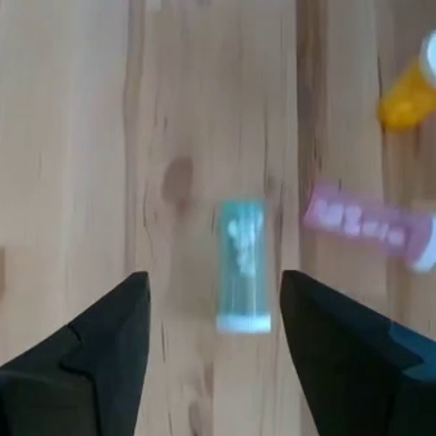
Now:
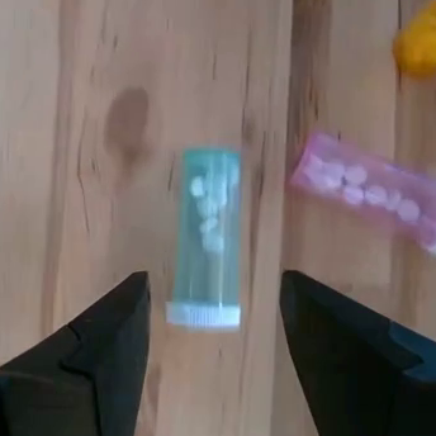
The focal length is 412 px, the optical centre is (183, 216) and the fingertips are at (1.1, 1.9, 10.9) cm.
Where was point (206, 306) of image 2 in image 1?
[244, 316]
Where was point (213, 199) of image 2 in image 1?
[245, 237]
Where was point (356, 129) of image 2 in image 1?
[352, 177]
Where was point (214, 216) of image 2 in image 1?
[247, 249]
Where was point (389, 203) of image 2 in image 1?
[380, 232]
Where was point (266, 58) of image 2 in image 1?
[279, 128]
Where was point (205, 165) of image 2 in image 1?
[238, 212]
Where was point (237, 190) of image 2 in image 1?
[263, 229]
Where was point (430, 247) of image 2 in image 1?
[413, 265]
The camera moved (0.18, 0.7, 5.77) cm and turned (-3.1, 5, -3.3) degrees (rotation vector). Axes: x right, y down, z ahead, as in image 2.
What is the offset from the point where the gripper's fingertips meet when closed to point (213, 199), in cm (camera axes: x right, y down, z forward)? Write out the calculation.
In image 1: (245, 237)
Lens distortion: small
Corrected for the turn = (245, 237) rotated by (3.1, -5, 3.3) degrees = (208, 217)
Shift in y = 217 - 199 = 18 px
Pixels from centre = 217 - 216 = 1 px
Depth = (focal length * move down - pixels from centre * move ahead) / shift = (412 * 0.7 - 1 * 5.77) / 18 = (288.4 - 5.77) / 18 = 282.63 / 18 = 15.7 cm
Right of the camera = (x - centre x) * depth / focal length = (213 - 183) * 15.7 / 412 = 1.1 cm
Down from the camera = (y - centre y) * depth / focal length = (199 - 216) * 15.7 / 412 = -0.6 cm
Offset = (right, down, depth) - fingertips = (1.1, -0.6, 15.7) - (1.1, 1.9, 10.9) = (0.0, -2.5, 4.8) cm
Between the fingers? no
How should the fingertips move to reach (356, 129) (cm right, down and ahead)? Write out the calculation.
In image 1: (352, 177)
Lens distortion: small
Corrected for the turn = (352, 177) rotated by (3.1, -5, 3.3) degrees = (315, 165)
Shift in x = 315 - 356 = -41 px
Pixels from centre = 315 - 183 = 132 px
Depth = (focal length * move right - pixels from centre * move ahead) / shift = (412 * 0.18 - 132 * 5.77) / (-41) = (74.16 - 761.64) / (-41) = -687.48 / (-41) = 16.8 cm
Right of the camera = (x - centre x) * depth / focal length = (356 - 183) * 16.8 / 412 = 7.1 cm
Down from the camera = (y - centre y) * depth / focal length = (129 - 216) * 16.8 / 412 = -3.5 cm
Offset = (right, down, depth) - fingertips = (7.1, -3.5, 16.8) - (1.1, 1.9, 10.9) = (6.0, -5.4, 5.9) cm
Between the fingers? no
